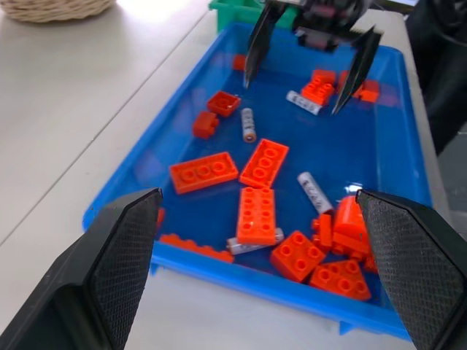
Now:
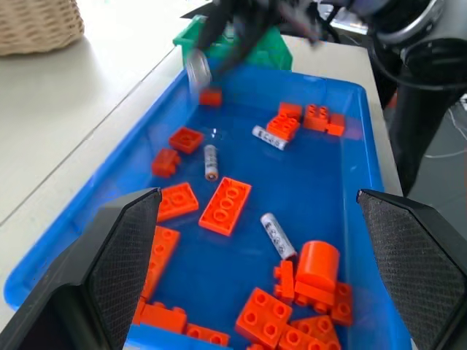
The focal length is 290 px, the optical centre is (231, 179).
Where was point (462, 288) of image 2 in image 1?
on the gripper
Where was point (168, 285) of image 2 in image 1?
[215, 232]
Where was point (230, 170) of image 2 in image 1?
[268, 132]
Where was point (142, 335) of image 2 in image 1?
[203, 265]
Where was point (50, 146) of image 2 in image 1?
[96, 108]
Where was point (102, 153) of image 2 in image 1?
[144, 115]
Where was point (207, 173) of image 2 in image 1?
[245, 135]
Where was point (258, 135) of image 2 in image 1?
[292, 100]
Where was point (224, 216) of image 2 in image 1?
[263, 174]
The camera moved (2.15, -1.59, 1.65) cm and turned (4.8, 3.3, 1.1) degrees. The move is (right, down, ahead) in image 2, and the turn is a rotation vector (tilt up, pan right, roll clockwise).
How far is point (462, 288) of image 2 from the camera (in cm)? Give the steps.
In image 1: it moves with the camera, so can't triangulate
Depth by eye ~ 5.8 cm
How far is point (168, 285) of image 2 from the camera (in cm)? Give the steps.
In image 1: (215, 232)
Lens distortion: small
Without the rotation = (215, 232) rotated by (-4.8, -3.3, -1.1) degrees = (199, 258)
Disparity in x = 199 - 168 = 31 px
Pixels from centre = 199 - 231 = -32 px
Depth = (focal length * move right - pixels from centre * move ahead) / disparity = (290 * 2.15 - (-32) * 1.65) / 31 = (623.5 - (-52.8)) / 31 = 676.3 / 31 = 21.8 cm
